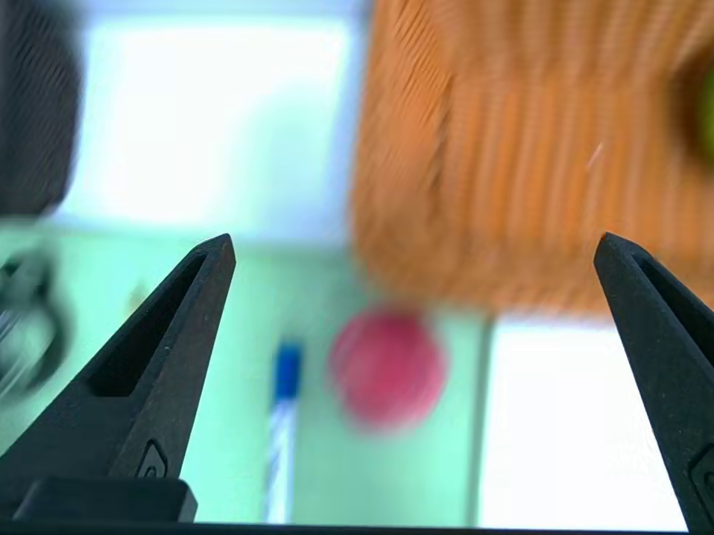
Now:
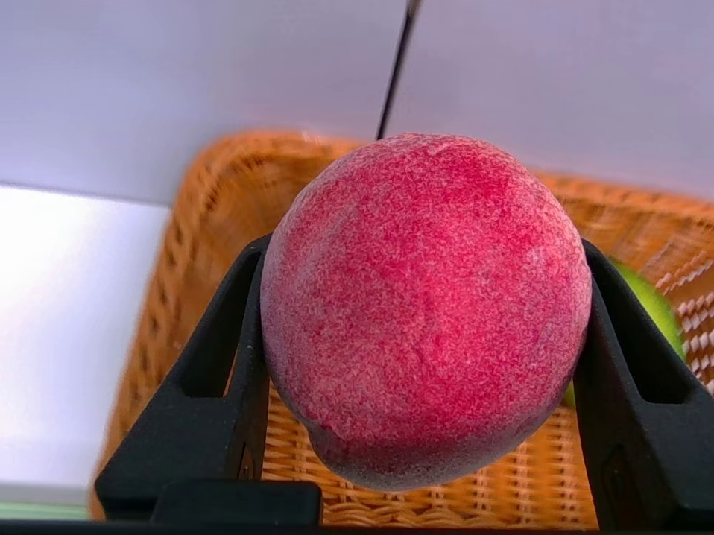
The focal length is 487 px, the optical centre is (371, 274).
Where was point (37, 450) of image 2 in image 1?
[282, 223]
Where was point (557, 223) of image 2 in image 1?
out of view
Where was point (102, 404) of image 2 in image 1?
[319, 192]
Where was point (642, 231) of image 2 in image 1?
out of view
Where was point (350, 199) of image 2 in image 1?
out of view
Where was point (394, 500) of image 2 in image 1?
[548, 252]
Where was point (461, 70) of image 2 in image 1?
out of view
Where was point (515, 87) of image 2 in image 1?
out of view
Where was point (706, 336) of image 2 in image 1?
out of view
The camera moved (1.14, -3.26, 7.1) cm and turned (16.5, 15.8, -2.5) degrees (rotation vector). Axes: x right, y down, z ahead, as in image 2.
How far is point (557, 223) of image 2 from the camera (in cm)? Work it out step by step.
Same point in image 1: out of view, so can't triangulate
Depth ~ 9.8 cm
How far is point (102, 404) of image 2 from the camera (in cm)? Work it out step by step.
Same point in image 1: (319, 192)
Lens distortion: small
Without the rotation = (319, 192) rotated by (-16.5, -15.8, 2.5) degrees = (176, 328)
Parallax in y = 328 - 404 = -76 px
Pixels from centre = 328 - 274 = 54 px
Depth = (focal length * move down - pixels from centre * move ahead) / parallax = (487 * (-3.26) - 54 * 7.1) / (-76) = (-1587.62 - 383.4) / (-76) = -1971.02 / (-76) = 25.9 cm
